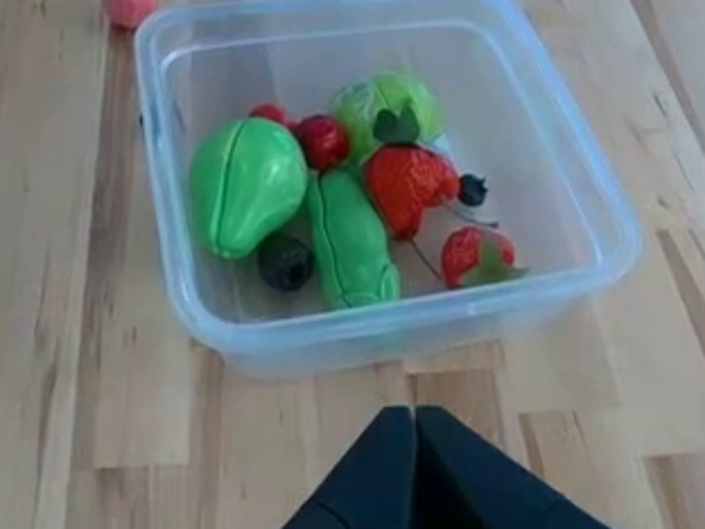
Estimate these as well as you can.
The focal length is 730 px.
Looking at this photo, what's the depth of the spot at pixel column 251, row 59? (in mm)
Around 337 mm.
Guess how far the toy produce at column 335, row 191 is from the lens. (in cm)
Approximately 32 cm.
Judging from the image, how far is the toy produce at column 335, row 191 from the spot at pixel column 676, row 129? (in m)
Estimated: 0.21 m.
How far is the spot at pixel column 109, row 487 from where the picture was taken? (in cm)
Close to 27 cm.
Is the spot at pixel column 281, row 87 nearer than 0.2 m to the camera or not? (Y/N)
N
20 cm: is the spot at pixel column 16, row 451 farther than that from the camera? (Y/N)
Y
